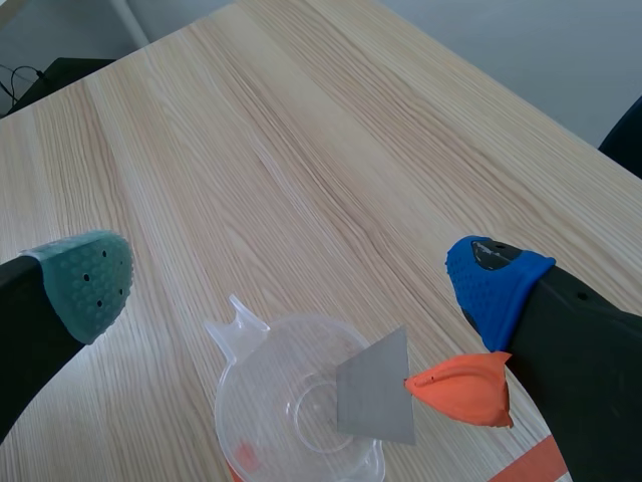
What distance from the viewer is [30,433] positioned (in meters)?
0.32

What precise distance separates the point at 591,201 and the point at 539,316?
0.32 meters

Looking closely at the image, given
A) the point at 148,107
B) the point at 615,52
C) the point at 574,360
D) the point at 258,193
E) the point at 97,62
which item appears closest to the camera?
the point at 574,360

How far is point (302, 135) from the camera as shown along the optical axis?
43.5 centimetres

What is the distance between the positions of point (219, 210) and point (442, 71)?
297 millimetres

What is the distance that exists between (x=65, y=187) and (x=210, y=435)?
339 mm

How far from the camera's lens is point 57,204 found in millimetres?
439

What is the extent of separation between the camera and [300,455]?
265mm

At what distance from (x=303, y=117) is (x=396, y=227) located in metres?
0.18

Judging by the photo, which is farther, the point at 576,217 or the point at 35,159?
the point at 35,159

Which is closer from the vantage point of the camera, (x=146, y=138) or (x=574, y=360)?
(x=574, y=360)

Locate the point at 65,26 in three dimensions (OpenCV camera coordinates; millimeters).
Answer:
(-674, -547, 997)

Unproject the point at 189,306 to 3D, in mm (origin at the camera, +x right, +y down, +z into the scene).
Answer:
(-124, 61, 350)

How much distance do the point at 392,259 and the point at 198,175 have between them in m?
0.23

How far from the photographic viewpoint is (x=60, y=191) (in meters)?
0.45

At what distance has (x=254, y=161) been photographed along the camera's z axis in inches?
16.80

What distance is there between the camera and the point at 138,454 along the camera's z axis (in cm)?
29.3

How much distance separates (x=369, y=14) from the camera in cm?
52.8

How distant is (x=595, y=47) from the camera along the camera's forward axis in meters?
0.69

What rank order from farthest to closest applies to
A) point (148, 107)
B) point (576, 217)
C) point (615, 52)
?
point (615, 52) > point (148, 107) > point (576, 217)

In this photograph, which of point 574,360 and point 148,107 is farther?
point 148,107

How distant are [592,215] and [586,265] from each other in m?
0.05

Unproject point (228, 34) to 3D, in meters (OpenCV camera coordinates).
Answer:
(-0.142, -0.292, 0.556)
